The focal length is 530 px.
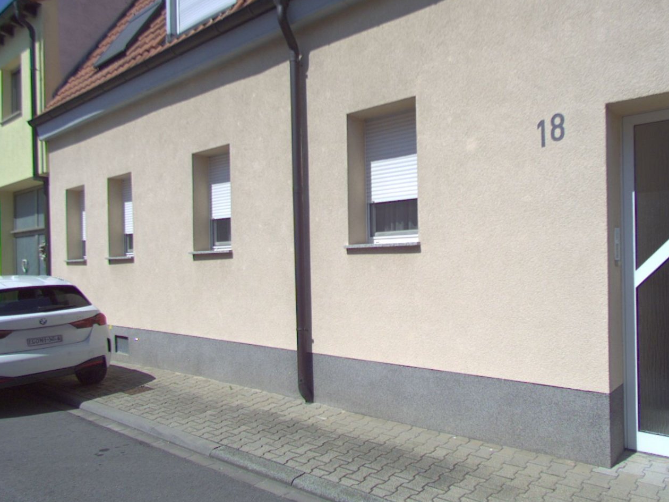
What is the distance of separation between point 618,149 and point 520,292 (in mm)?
1201

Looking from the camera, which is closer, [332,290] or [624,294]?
[624,294]

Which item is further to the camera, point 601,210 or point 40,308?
point 40,308

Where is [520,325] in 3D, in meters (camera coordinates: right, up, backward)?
(1.42, -0.55, -3.96)

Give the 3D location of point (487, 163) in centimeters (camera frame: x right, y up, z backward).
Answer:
(121, 67, -414)

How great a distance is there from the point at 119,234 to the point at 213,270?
9.96ft

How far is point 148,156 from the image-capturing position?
7.80m

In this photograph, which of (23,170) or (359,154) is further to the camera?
(23,170)

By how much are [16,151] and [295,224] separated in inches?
347

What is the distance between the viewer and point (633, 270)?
376 centimetres

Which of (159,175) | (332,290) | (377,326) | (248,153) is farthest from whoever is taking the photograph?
(159,175)

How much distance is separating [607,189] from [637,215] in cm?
45

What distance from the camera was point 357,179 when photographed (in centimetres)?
530

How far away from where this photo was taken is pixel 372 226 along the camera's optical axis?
5.39 meters

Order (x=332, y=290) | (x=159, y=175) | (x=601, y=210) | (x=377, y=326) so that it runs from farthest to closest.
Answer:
(x=159, y=175), (x=332, y=290), (x=377, y=326), (x=601, y=210)

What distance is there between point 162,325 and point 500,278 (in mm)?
5129

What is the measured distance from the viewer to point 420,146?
500cm

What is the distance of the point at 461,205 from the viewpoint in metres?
4.31

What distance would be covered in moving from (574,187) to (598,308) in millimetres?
850

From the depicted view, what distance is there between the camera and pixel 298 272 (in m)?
5.46

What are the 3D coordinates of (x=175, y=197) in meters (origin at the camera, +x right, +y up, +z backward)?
(-2.14, 0.71, -7.32)

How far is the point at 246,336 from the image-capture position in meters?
6.22

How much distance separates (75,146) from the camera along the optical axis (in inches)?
377
